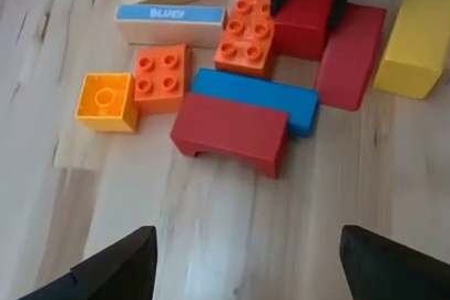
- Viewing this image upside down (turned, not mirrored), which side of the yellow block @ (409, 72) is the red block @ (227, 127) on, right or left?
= right
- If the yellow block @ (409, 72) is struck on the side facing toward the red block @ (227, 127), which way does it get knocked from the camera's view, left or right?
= right
